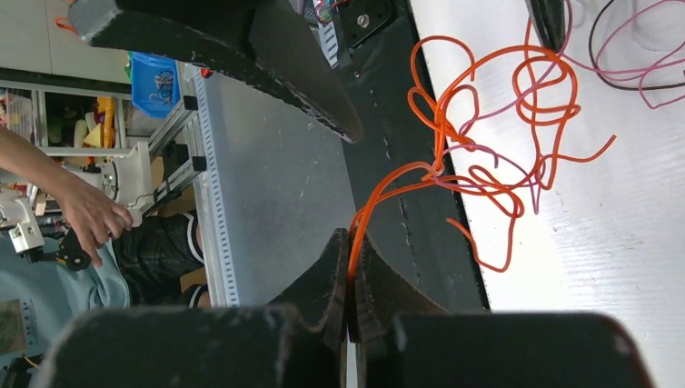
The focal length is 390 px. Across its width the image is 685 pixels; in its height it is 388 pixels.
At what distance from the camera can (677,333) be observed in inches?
9.30

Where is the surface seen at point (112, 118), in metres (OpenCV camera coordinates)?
(-1.415, -0.465, 2.435)

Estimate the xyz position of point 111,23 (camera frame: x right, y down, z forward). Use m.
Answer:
(-0.065, -0.048, 0.111)

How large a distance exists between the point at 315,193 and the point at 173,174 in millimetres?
445

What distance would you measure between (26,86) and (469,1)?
262.0 centimetres

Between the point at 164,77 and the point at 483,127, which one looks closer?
the point at 483,127

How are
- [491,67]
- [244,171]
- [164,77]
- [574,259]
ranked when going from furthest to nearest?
[164,77], [244,171], [491,67], [574,259]

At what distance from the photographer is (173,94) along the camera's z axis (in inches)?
43.94

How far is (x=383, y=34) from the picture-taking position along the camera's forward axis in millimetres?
405

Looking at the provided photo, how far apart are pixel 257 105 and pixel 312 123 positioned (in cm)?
14.2

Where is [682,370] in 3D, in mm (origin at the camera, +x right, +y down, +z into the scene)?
(210, 109, 235)

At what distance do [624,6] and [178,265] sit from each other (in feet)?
2.816

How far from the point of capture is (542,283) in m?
0.295

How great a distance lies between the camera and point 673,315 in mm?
237

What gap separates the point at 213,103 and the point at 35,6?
2.220m

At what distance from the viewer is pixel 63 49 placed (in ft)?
7.329

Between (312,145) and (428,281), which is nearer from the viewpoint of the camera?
(428,281)

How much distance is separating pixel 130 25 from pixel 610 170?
285 mm

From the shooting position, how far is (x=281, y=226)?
56.7 centimetres

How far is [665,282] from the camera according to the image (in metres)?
0.239

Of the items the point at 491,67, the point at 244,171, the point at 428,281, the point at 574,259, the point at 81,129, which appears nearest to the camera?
the point at 574,259

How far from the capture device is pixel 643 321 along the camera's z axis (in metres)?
0.249
